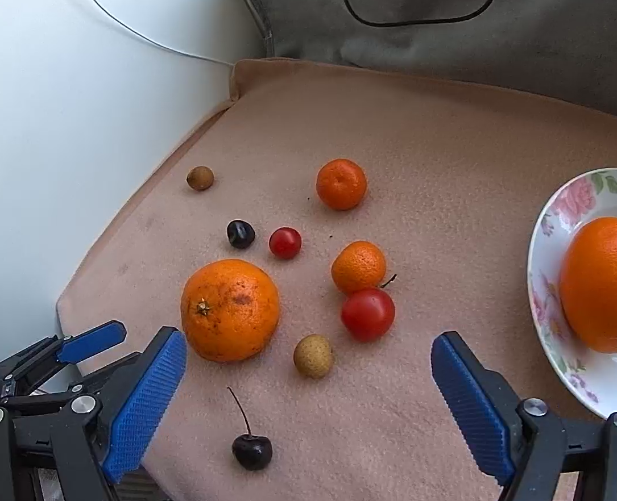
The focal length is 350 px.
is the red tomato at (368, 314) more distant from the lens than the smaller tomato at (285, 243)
no
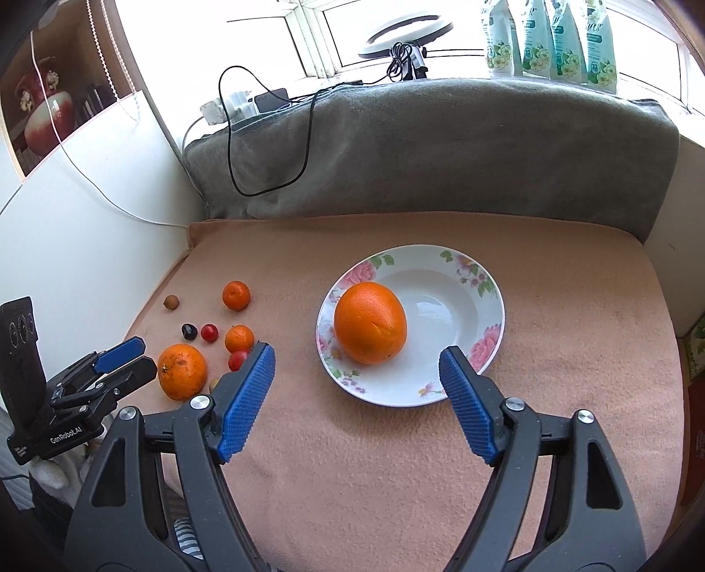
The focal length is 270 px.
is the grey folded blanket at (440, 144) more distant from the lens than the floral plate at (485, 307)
yes
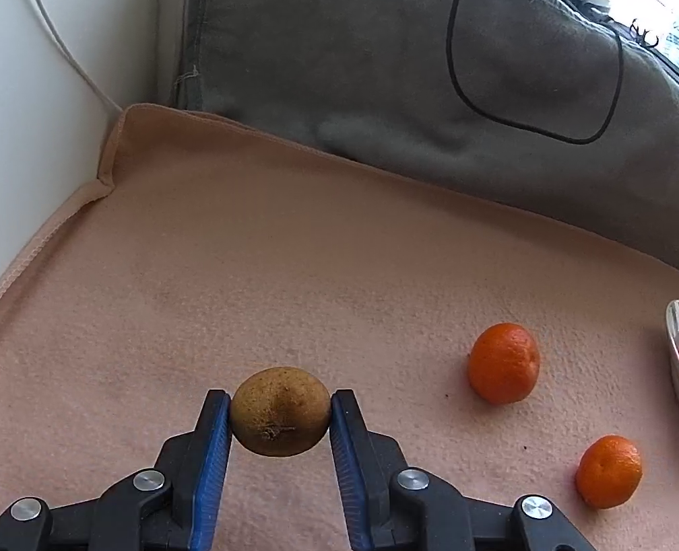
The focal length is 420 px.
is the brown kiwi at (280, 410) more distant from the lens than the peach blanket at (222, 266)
no
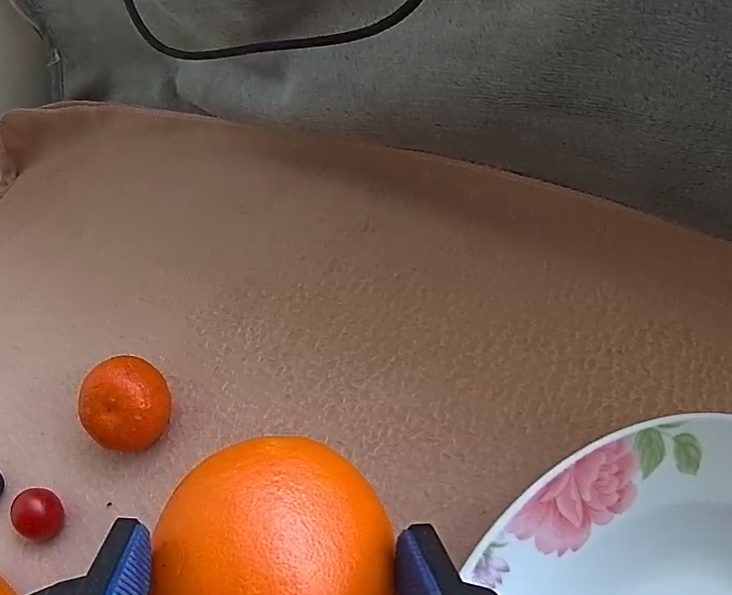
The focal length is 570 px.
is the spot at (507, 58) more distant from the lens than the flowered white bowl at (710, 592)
yes
